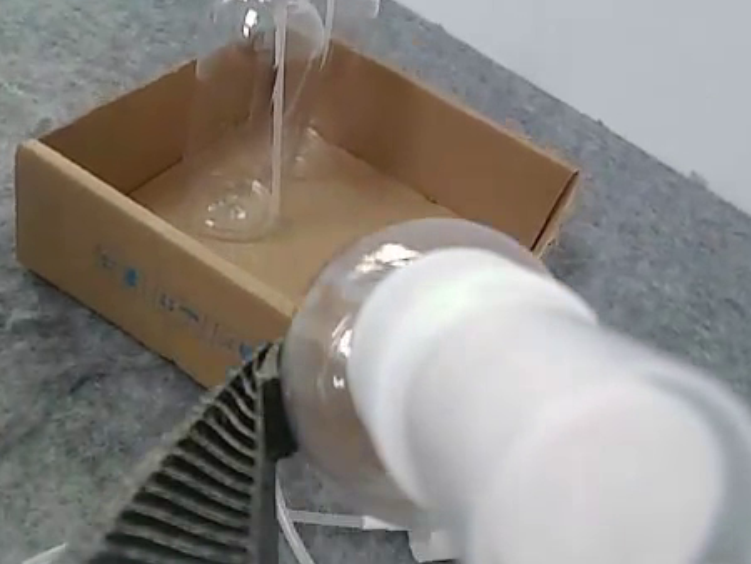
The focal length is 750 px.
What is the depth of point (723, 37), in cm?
43.5
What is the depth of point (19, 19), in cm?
36.4
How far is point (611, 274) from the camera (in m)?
0.378
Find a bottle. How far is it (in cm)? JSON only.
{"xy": [262, 42], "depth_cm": 26.4}
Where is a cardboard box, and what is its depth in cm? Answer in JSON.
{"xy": [399, 154], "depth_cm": 36.4}
